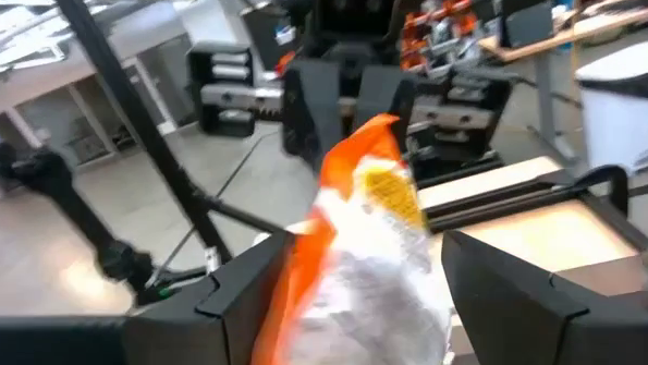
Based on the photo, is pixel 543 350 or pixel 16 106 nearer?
pixel 543 350

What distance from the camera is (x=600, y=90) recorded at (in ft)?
5.741

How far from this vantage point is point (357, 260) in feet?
0.299

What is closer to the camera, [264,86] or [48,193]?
[264,86]

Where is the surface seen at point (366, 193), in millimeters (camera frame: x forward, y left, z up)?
(105, -13, -3)

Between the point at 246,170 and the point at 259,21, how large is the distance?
1.894m

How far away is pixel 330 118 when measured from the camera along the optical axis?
17.7 cm

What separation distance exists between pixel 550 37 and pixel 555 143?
0.755m

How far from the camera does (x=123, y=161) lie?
5.551m

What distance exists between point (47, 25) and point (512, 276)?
608.7 centimetres

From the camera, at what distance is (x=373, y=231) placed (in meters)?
0.097

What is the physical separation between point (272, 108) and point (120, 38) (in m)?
5.708

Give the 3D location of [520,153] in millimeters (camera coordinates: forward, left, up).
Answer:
(2467, -1397, 209)

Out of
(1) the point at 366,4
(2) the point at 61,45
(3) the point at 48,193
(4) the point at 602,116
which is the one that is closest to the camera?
(1) the point at 366,4

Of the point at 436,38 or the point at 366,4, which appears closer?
the point at 366,4

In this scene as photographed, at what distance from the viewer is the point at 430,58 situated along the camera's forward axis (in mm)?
2105

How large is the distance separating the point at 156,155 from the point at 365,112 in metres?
0.604

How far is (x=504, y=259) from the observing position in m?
0.082

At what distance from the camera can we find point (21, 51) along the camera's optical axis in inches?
178.43

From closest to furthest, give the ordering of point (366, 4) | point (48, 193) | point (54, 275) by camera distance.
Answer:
1. point (366, 4)
2. point (48, 193)
3. point (54, 275)

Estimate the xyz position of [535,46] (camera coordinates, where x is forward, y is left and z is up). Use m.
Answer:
(1.925, -1.179, 0.760)

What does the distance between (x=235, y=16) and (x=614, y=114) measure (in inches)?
187.57

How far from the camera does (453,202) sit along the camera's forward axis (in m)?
0.754
